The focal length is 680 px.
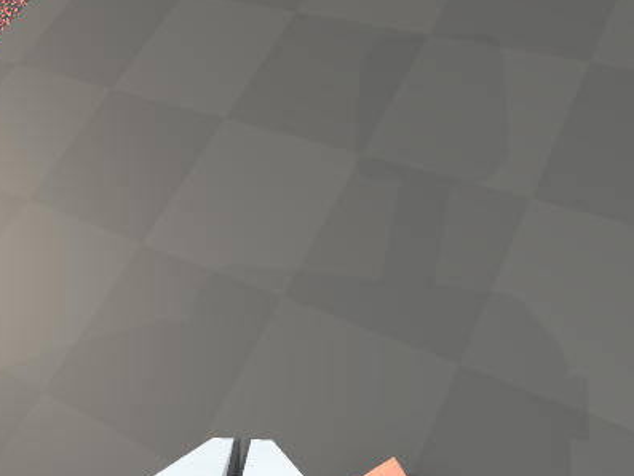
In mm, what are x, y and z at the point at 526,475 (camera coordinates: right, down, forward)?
(53, 60, 171)

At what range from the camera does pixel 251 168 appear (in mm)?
246

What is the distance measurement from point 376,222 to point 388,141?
0.033 m

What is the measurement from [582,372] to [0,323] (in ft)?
0.619

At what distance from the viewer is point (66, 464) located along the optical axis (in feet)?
0.664

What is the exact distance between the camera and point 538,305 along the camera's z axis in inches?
7.64

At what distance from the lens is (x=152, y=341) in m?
0.218

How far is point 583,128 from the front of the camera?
221 millimetres

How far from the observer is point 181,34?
0.294m

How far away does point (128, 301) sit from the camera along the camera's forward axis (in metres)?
0.228

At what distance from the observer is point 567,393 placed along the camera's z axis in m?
0.180

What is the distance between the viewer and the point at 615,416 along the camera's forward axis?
0.174m

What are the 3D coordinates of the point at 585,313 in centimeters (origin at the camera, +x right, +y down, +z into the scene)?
(7.4, 2.1, 19.0)

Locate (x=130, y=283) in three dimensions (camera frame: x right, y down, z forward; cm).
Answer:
(-6.4, 1.6, 23.2)
